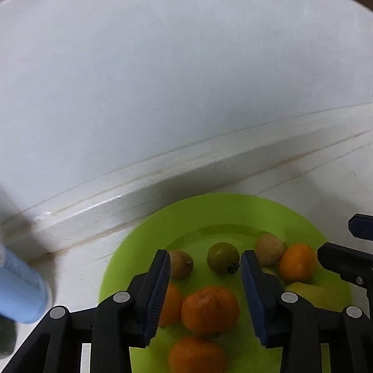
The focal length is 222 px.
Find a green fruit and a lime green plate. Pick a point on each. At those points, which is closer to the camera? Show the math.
Green fruit: pixel (223, 257), depth ≈ 17.9 cm
Lime green plate: pixel (305, 225), depth ≈ 20.6 cm
Compare the depths: 17.9 < 20.6
Closer to the camera: green fruit
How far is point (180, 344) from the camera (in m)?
0.126
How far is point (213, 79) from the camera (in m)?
0.180
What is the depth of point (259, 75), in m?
0.197
